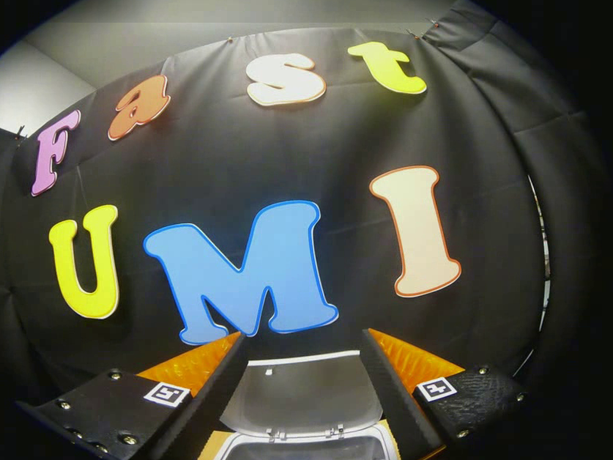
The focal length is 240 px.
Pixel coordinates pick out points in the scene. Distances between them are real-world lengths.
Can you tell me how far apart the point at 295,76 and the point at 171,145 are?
34.5 centimetres

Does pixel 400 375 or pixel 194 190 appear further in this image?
pixel 194 190

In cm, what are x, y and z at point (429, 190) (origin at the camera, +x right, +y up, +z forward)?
(27.4, 10.0, 46.7)

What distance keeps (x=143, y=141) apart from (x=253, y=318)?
509 mm

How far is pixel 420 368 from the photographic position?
0.082 m

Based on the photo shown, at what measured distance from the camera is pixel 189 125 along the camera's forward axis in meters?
0.428

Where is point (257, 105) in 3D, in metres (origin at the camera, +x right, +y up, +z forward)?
(-0.110, 0.316, 0.448)

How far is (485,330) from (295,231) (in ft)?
1.844

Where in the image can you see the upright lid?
(302, 396)

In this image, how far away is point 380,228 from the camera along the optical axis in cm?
45.4

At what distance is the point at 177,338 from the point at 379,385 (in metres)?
0.467

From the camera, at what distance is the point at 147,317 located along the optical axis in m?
0.388

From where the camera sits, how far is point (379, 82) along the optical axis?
0.482 meters

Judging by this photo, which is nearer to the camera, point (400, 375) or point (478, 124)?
point (400, 375)

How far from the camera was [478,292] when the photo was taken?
440mm

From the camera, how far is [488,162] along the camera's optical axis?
1.496 ft

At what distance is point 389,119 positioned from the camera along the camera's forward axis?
1.569 ft

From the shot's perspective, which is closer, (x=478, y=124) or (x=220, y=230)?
(x=220, y=230)
